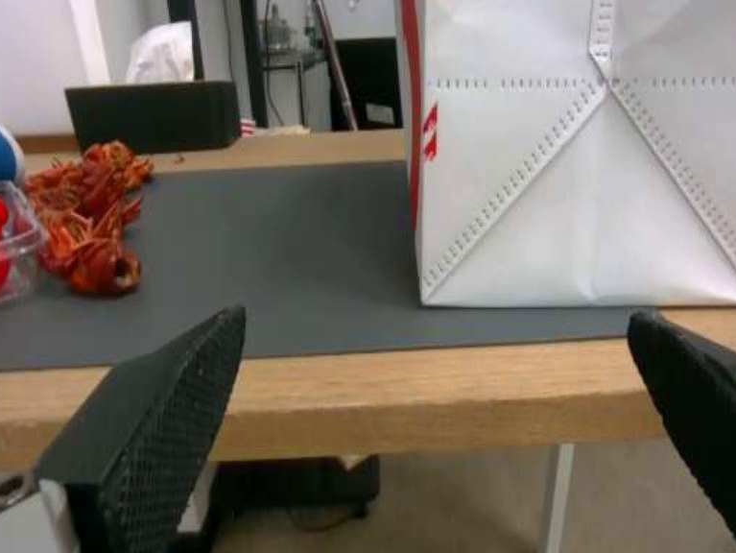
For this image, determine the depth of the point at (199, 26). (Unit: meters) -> Around 1.029 meters.
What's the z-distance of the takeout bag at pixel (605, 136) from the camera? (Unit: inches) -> Around 9.7 inches.
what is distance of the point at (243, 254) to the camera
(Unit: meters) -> Around 0.375 meters.
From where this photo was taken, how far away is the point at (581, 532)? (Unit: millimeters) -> Around 1219 millimeters.
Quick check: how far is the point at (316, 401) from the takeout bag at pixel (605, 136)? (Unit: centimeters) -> Around 18.5 centimeters.
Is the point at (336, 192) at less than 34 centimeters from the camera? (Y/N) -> N.
